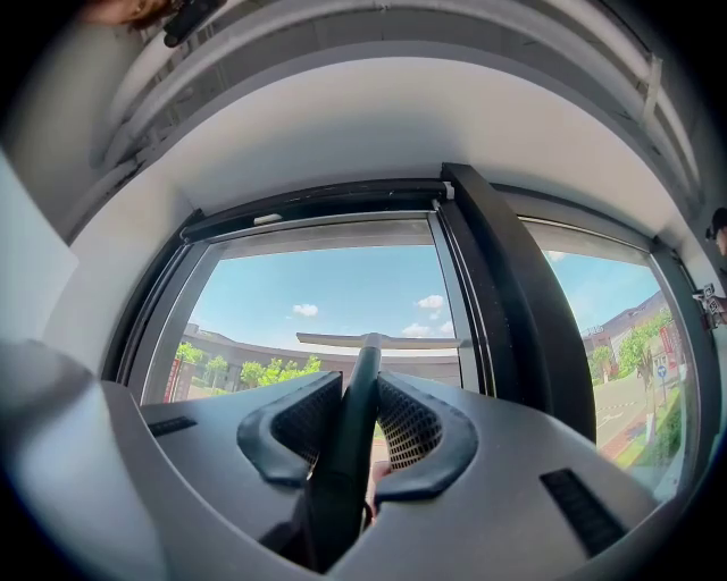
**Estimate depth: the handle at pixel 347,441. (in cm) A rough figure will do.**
7 centimetres.

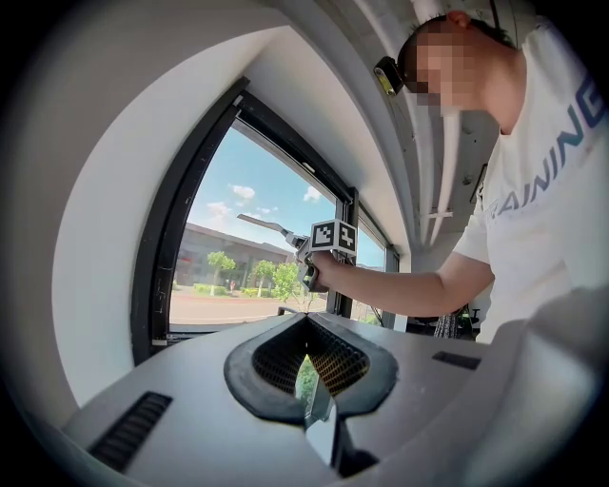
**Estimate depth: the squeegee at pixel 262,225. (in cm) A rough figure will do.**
54 centimetres.

